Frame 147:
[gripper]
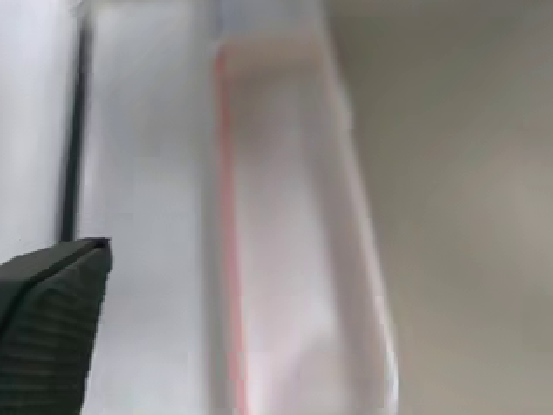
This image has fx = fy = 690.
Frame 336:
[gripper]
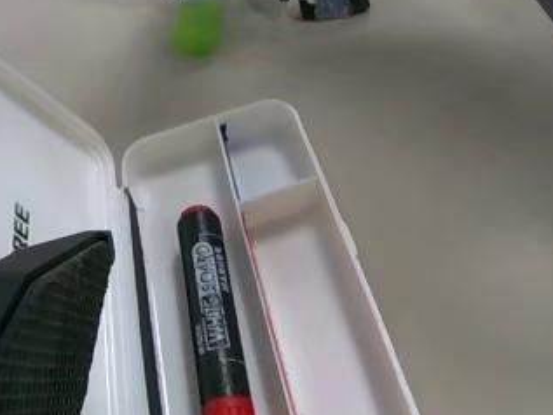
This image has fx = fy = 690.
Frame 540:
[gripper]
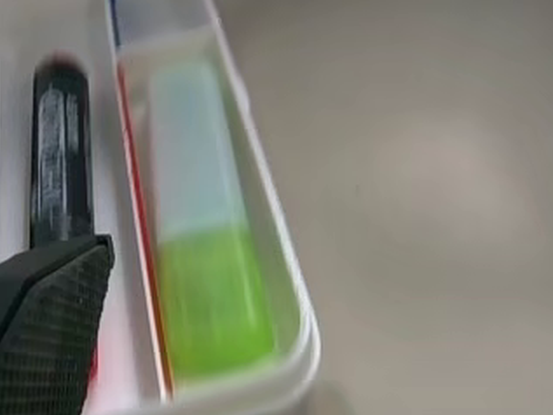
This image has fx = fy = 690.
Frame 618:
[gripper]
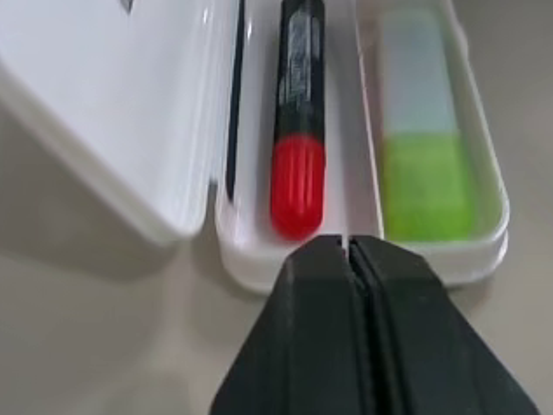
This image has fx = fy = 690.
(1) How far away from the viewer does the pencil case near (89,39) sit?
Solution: Approximately 17 centimeters
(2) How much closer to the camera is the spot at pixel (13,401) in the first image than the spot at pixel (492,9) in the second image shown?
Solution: 29 centimeters
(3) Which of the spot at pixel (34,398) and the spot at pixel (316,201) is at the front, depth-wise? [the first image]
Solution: The spot at pixel (34,398)
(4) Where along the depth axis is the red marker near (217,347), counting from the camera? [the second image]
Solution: Approximately 23 centimeters
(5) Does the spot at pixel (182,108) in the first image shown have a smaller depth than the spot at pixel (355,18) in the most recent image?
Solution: Yep
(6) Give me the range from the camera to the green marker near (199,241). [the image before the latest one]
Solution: Approximately 18 centimeters
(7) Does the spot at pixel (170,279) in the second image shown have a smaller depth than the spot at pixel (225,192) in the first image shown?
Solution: Nope
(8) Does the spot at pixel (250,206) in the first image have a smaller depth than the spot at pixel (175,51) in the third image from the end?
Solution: Yep
